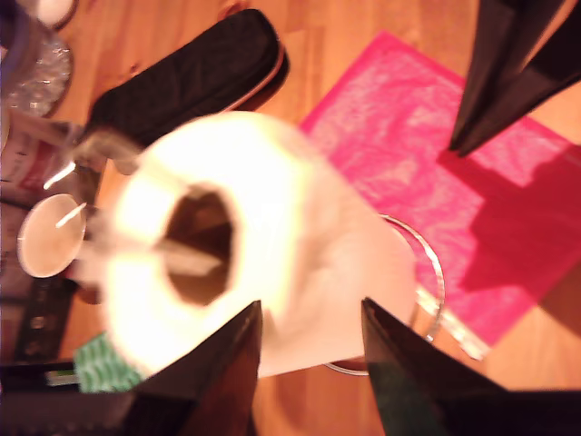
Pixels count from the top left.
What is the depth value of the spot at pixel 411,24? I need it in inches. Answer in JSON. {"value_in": 15.5}
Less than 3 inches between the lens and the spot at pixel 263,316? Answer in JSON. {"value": false}
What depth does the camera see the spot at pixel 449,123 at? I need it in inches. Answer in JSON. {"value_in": 14.0}
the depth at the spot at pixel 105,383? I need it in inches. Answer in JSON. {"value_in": 15.0}
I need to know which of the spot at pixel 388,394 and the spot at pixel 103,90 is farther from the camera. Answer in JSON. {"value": "spot at pixel 103,90"}
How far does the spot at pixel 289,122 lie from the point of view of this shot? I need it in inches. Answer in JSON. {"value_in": 16.5}
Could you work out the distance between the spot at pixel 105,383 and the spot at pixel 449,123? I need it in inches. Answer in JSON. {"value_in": 15.3}
